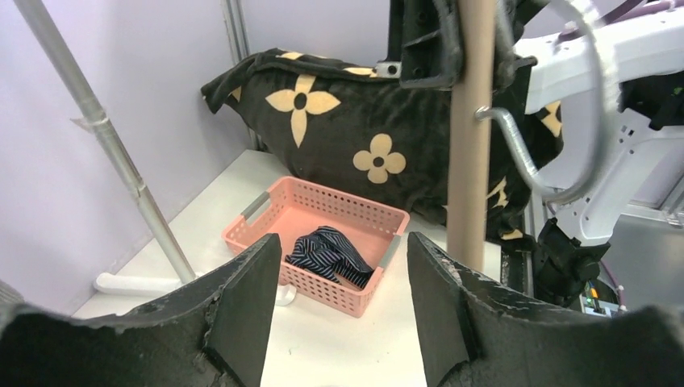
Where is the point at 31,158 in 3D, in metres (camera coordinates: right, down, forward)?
(-0.467, -0.054, 0.510)

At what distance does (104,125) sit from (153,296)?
0.351 metres

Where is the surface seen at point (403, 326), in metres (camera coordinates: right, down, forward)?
(0.092, 0.216, 0.572)

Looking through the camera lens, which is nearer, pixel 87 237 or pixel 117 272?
pixel 87 237

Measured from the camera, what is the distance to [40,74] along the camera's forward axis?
1.658 feet

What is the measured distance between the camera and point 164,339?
0.058m

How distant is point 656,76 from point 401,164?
1.232ft

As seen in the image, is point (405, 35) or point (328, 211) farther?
point (328, 211)

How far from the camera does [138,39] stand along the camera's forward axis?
2.075ft

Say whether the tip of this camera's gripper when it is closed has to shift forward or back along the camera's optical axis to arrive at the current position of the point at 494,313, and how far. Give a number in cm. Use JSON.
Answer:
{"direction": "back", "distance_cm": 8.1}

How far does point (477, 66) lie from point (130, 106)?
69.4 cm

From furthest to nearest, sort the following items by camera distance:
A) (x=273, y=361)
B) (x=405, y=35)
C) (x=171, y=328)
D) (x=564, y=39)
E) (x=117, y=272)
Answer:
(x=117, y=272) → (x=273, y=361) → (x=564, y=39) → (x=405, y=35) → (x=171, y=328)

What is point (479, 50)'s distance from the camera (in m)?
0.130

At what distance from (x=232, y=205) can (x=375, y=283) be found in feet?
1.408

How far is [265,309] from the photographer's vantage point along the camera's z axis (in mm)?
123

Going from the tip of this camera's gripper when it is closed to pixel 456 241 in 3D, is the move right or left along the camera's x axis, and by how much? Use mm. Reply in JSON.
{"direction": "right", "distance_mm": 47}

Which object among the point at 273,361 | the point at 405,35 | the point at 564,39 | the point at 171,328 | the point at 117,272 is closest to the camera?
the point at 171,328

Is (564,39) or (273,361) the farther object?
(273,361)

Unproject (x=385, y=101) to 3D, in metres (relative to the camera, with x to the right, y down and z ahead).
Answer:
(0.069, -0.171, 0.636)

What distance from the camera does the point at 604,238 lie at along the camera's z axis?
0.500 metres

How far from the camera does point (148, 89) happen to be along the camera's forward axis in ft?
2.206

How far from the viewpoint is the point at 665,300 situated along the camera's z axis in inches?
23.39

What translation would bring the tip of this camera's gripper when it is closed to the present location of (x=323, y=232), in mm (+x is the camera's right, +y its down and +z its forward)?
(-44, 53, 507)

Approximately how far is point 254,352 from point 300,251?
20.02 inches

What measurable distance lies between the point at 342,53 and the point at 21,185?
63.9cm

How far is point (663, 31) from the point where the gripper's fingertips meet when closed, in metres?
0.364

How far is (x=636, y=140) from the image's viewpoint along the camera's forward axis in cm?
41.1
